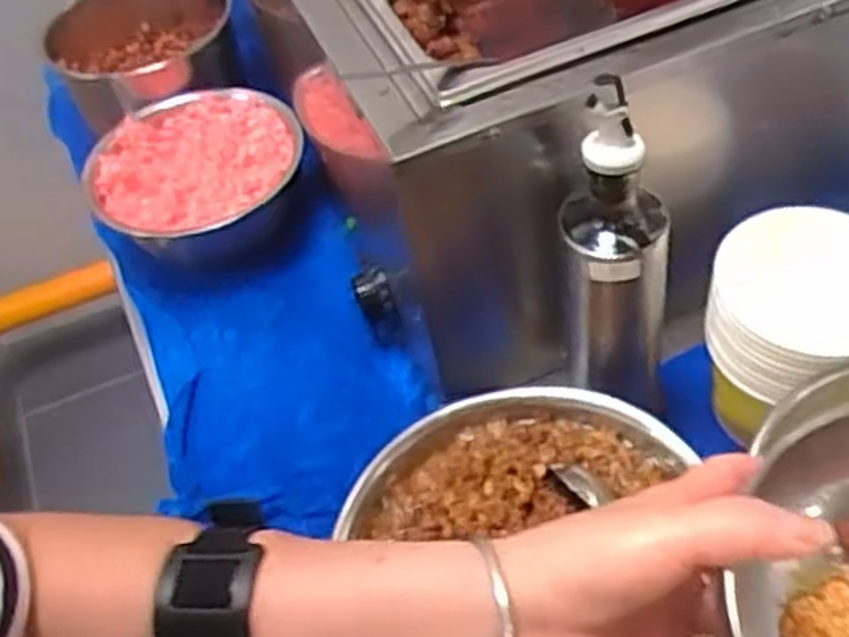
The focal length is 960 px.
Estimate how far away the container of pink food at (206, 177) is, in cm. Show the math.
Edges: (82, 171), (299, 171)
True size ≈ 18.1 cm
Size in pixels = 299 - 82 = 217 px
Distance = focal length × true size / size in pixels = 960 × 18.1 / 217 = 80.1 cm
